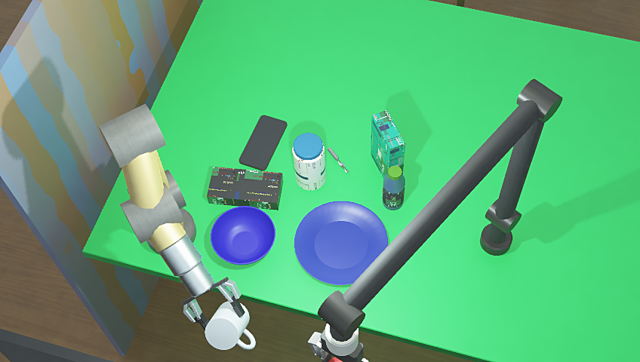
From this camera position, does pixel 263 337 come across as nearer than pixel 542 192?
No

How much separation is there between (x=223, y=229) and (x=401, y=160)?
436 mm

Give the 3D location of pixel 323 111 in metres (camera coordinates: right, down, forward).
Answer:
(0.008, -0.174, 2.168)

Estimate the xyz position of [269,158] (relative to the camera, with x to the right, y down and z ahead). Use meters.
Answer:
(-0.123, -0.054, 2.093)

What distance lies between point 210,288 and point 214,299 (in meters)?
1.02

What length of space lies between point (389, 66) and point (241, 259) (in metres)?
0.65

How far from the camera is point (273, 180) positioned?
203.0cm

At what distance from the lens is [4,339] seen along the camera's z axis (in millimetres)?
1660

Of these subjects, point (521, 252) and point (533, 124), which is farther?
point (521, 252)

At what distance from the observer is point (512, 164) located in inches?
65.26

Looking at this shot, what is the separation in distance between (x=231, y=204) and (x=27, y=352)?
1.877 ft

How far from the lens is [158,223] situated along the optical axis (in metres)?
1.68

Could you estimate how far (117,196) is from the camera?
2.06 metres

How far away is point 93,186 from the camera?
215.5 centimetres

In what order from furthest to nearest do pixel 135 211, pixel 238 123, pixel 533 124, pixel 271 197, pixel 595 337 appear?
pixel 238 123 → pixel 271 197 → pixel 595 337 → pixel 135 211 → pixel 533 124

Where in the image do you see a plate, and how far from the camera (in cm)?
(339, 241), 197.8 cm

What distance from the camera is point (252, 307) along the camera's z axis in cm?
272.3

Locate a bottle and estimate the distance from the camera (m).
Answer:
(393, 188), 1.935 m

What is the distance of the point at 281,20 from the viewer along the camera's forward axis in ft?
7.62
